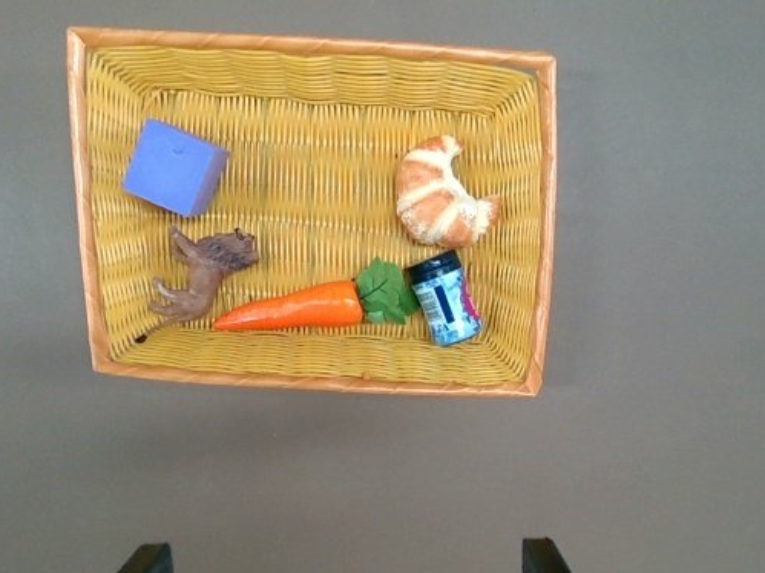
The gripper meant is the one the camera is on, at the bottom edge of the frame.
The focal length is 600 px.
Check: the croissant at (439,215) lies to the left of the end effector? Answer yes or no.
No.
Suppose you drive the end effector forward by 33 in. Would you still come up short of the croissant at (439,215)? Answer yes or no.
No.
